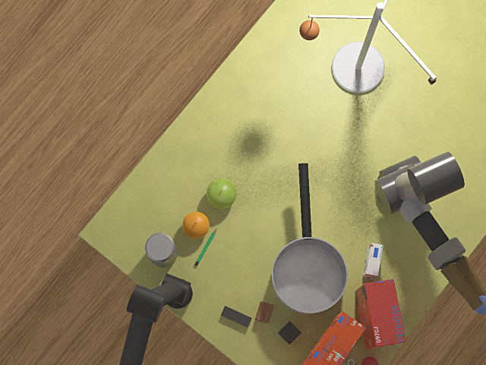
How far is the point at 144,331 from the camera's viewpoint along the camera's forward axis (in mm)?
2013

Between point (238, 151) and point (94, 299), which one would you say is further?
point (94, 299)

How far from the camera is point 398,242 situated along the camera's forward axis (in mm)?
2596

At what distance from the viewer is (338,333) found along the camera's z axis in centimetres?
235.1

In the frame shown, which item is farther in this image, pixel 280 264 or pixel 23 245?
pixel 23 245

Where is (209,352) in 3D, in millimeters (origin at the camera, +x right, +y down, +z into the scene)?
(-101, 505, 3316)

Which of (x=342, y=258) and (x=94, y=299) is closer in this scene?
(x=342, y=258)

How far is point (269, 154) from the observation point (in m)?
2.633

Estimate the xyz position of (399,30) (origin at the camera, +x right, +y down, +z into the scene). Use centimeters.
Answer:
(37.8, -36.5, 268.8)

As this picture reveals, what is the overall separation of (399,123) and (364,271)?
37.2 centimetres

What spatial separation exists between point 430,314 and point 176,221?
42.02 inches

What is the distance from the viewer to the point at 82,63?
11.402ft

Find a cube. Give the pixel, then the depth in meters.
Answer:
(289, 332), 2.521 meters

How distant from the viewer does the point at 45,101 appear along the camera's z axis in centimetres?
345.3

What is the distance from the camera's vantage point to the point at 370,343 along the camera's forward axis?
2449 mm

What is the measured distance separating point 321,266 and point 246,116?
0.397 metres

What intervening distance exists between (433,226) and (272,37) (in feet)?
2.166

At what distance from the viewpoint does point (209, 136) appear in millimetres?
2641
